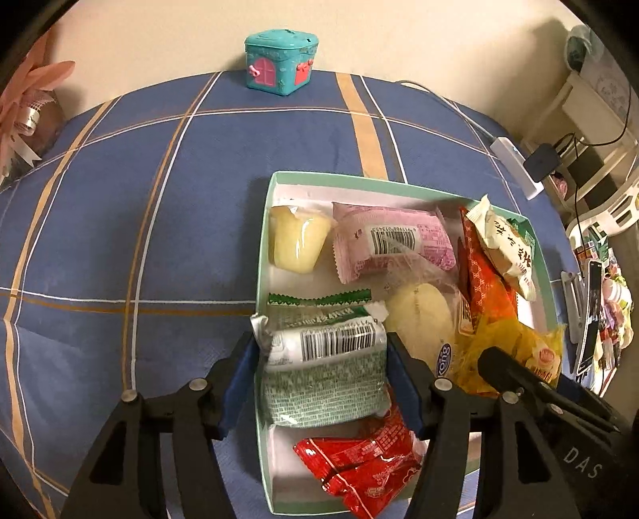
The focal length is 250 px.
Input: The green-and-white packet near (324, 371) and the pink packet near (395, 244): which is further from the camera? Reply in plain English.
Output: Comparing the pink packet near (395, 244) and the green-and-white packet near (324, 371), the more distant object is the pink packet.
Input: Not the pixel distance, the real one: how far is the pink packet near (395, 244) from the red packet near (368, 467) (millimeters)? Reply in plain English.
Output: The distance separating the pink packet near (395, 244) and the red packet near (368, 467) is roughly 129 millimeters.
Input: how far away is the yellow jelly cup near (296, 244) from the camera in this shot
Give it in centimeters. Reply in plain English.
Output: From where the picture was taken, the yellow jelly cup near (296, 244) is about 14.6 centimeters away.
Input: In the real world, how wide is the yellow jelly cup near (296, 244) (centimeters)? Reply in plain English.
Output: The estimated width of the yellow jelly cup near (296, 244) is 3.3 centimeters.
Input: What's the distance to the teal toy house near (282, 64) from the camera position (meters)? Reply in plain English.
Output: The teal toy house near (282, 64) lies at roughly 0.209 meters from the camera.
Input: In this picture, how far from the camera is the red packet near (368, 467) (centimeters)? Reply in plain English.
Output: Seen from the camera, the red packet near (368, 467) lies at a depth of 9.1 centimeters.
